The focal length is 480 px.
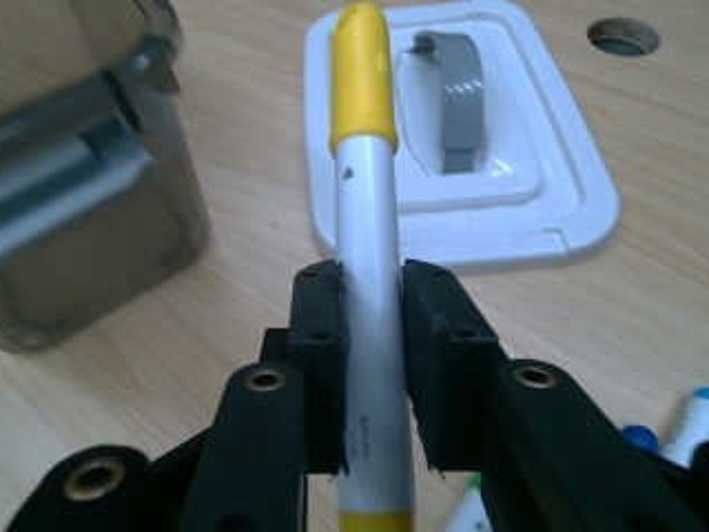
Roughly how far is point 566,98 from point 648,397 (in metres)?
0.189

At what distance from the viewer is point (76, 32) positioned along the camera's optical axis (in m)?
0.326

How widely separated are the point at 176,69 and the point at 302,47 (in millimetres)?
99

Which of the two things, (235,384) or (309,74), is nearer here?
(235,384)

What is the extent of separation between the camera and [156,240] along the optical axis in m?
0.229

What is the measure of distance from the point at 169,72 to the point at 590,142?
0.783 feet

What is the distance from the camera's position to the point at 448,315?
0.079m

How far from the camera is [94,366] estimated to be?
233 mm

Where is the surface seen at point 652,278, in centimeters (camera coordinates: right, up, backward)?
(15.2, -0.6, -25.3)

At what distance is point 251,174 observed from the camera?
301 millimetres

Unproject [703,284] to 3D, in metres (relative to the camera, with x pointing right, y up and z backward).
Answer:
(0.175, -0.009, -0.250)

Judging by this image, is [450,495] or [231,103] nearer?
[450,495]

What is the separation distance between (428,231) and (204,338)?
0.428 feet

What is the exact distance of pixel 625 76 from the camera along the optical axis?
33.9 cm

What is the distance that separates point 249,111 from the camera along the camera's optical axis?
33.3 cm

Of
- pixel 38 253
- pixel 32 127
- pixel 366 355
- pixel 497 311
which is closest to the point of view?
pixel 366 355

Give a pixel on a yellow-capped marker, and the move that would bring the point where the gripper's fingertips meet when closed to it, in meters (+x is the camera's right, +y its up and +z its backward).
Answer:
[366,233], offset (0.000, 0.014, 0.005)

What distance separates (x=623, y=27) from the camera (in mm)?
377
